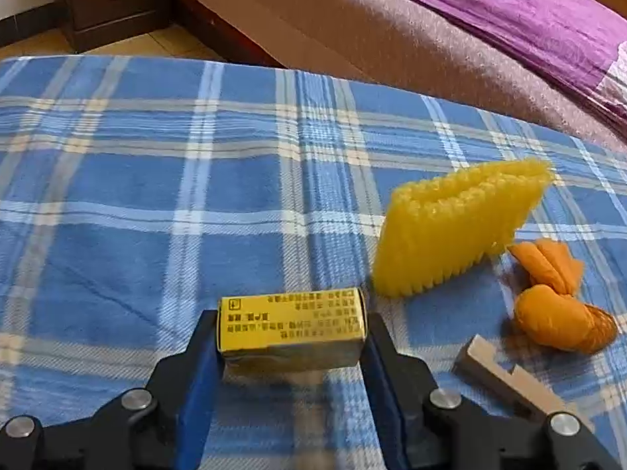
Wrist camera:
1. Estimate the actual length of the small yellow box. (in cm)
~4.0 centimetres
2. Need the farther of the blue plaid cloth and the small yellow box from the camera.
the blue plaid cloth
